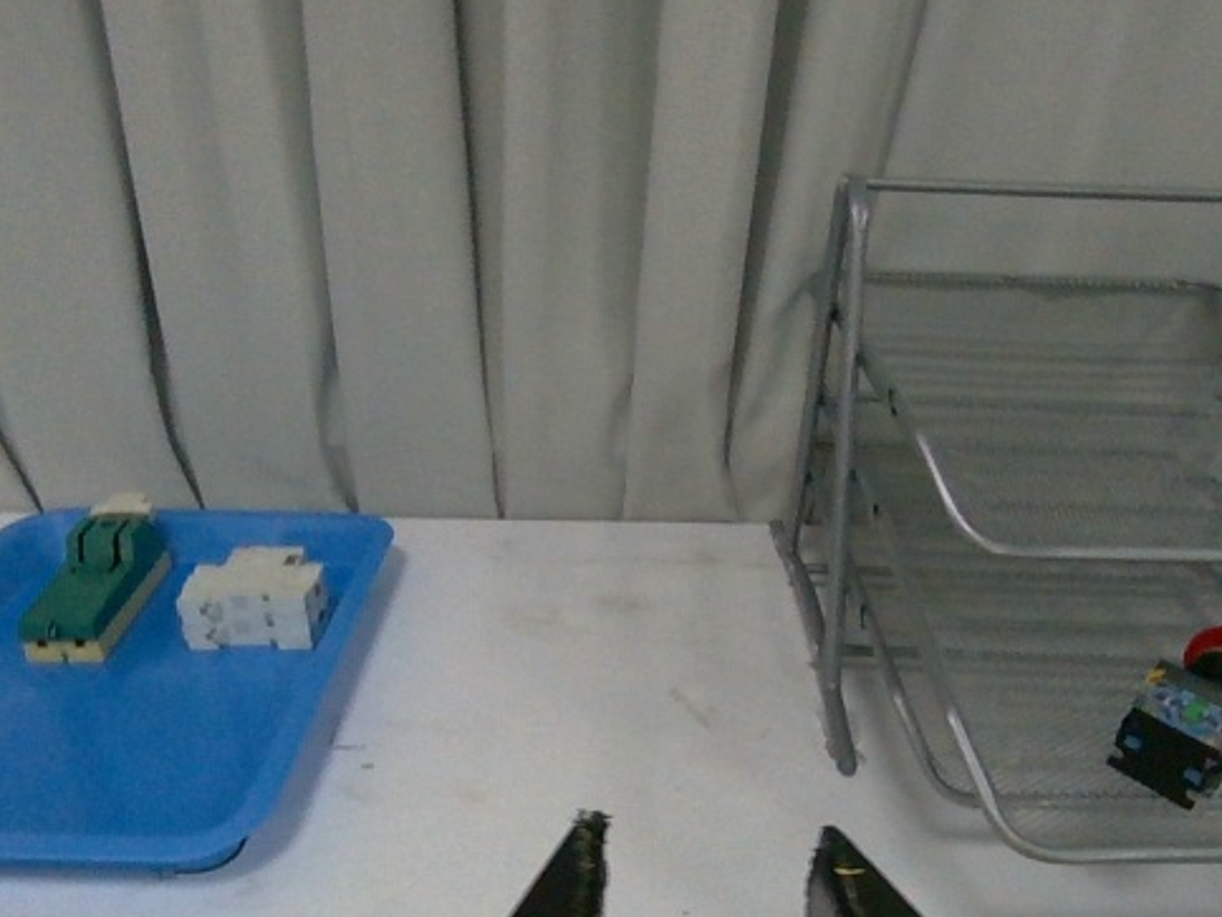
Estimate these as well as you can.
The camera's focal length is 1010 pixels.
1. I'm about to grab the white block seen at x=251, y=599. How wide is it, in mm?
83 mm
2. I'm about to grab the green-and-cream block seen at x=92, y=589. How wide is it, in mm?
56 mm
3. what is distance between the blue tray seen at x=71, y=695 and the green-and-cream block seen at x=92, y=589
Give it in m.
0.074 m
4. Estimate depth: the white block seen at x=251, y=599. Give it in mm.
579 mm
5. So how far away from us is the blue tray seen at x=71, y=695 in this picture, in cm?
55.0 cm
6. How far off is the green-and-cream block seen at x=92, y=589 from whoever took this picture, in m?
0.594 m
